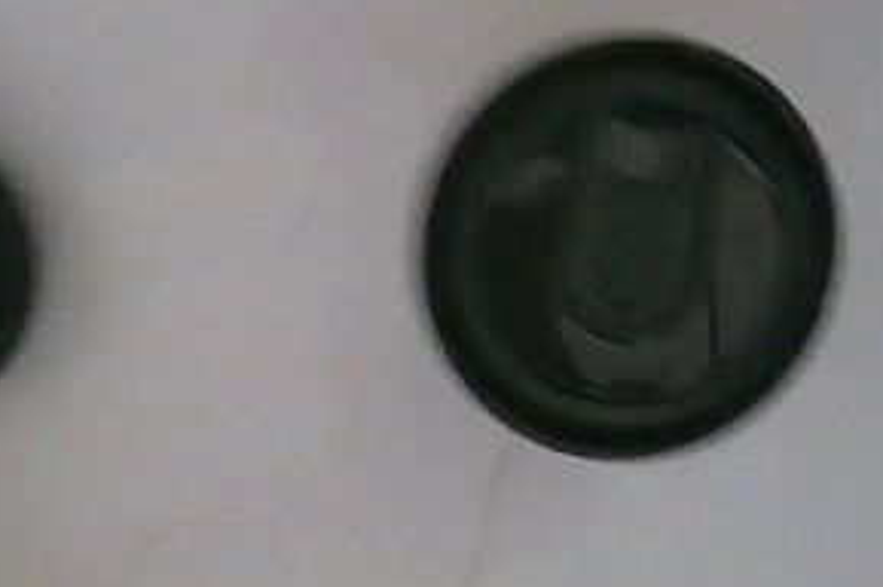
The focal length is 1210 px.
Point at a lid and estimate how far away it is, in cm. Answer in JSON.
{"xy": [633, 221], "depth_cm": 23.5}
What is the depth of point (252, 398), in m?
0.38
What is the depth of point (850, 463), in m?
0.35
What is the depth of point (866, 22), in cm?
33.9
